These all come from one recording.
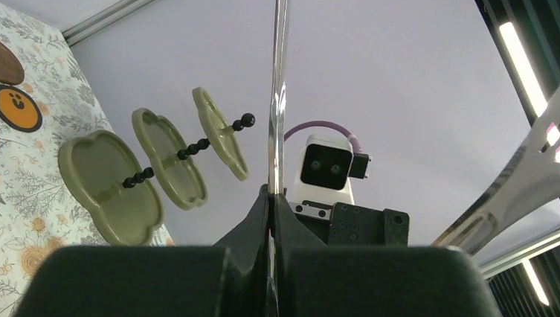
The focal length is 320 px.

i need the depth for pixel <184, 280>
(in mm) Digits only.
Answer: 32
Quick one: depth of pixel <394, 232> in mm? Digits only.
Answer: 253
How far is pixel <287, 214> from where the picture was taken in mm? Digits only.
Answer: 112
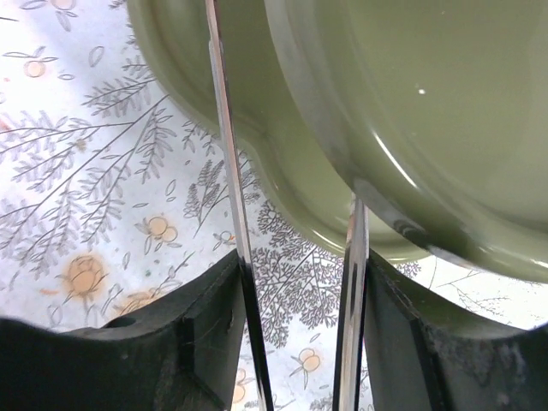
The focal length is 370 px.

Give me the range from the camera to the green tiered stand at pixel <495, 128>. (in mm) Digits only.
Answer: 71
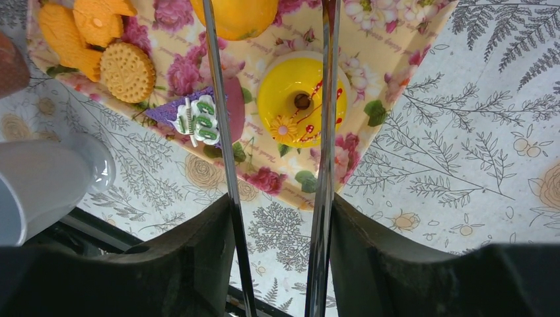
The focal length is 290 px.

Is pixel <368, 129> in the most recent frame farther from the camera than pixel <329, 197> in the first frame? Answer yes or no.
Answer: no
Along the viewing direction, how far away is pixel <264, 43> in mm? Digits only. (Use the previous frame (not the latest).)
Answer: 199
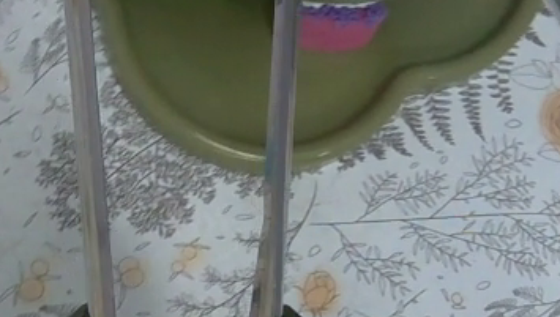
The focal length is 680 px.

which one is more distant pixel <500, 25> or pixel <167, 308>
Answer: pixel <500, 25>
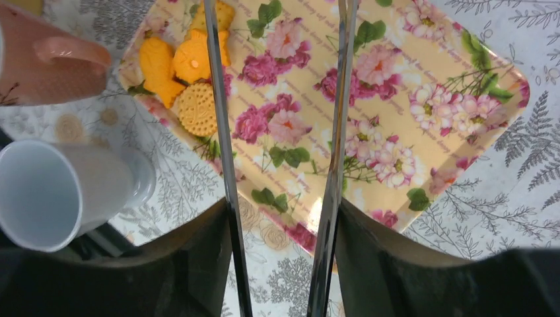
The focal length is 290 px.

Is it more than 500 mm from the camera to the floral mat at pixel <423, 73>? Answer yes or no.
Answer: no
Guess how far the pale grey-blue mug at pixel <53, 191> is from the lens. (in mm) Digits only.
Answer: 247
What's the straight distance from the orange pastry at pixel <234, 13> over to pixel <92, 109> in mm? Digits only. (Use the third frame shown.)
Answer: 181
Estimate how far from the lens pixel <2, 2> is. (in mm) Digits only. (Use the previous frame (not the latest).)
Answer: 332
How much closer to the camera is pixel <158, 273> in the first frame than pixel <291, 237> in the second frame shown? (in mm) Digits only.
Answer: 183
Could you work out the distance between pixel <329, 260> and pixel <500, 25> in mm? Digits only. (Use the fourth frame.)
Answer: 156
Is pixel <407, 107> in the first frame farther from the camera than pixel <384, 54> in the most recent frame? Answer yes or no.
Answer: yes
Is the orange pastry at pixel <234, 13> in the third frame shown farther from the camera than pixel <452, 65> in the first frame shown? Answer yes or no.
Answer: no
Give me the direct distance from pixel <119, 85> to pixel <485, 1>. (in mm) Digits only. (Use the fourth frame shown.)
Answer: 198
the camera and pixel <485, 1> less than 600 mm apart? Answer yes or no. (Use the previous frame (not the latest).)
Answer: yes
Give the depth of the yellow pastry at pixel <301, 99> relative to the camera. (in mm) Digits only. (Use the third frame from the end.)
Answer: 201
